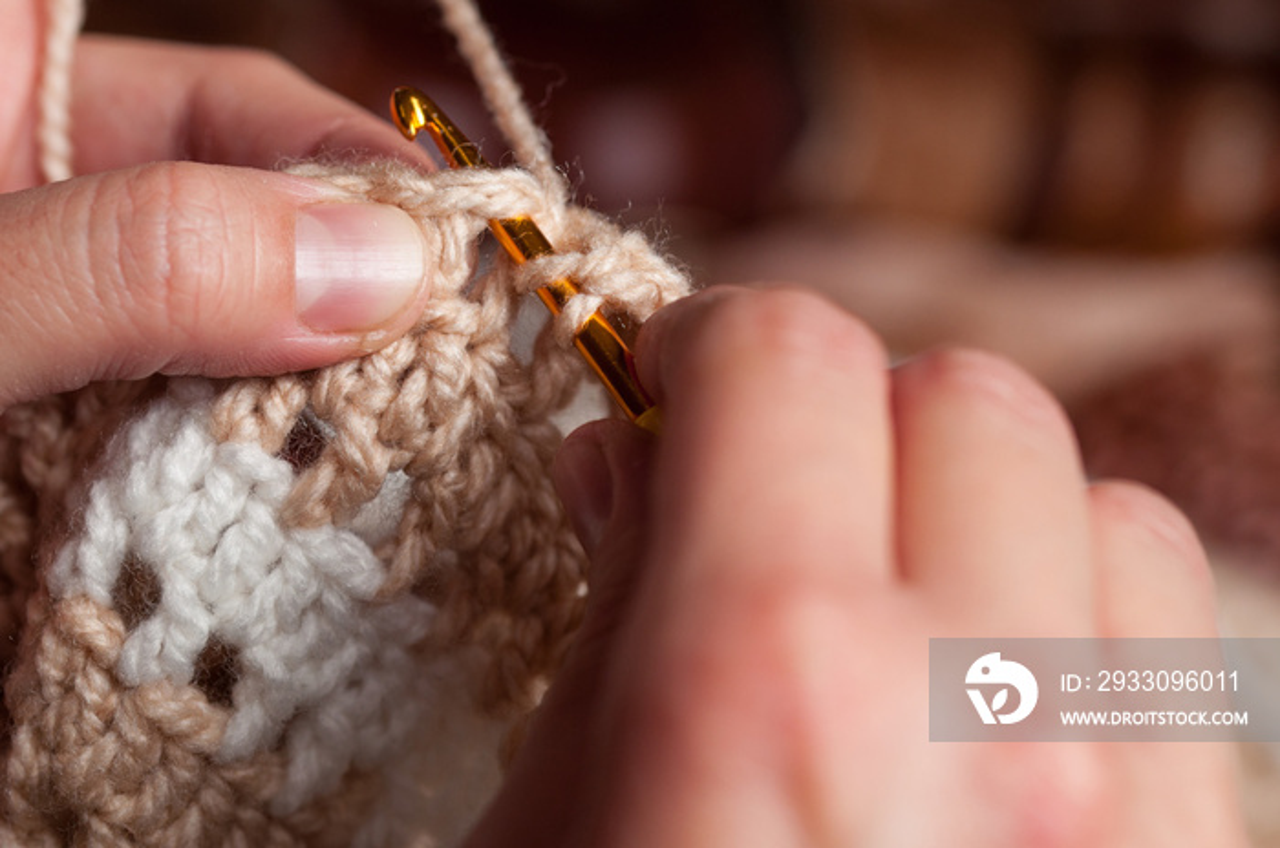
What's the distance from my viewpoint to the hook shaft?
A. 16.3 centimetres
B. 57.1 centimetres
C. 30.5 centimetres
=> A. 16.3 centimetres
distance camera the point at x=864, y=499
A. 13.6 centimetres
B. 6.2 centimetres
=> A. 13.6 centimetres
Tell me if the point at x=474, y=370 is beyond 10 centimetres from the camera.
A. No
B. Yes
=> B. Yes
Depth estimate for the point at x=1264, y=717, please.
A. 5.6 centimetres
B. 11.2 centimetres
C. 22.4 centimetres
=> C. 22.4 centimetres
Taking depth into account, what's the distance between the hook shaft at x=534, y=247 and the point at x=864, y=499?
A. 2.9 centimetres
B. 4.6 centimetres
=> B. 4.6 centimetres
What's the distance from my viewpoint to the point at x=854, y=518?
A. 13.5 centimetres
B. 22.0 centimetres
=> A. 13.5 centimetres
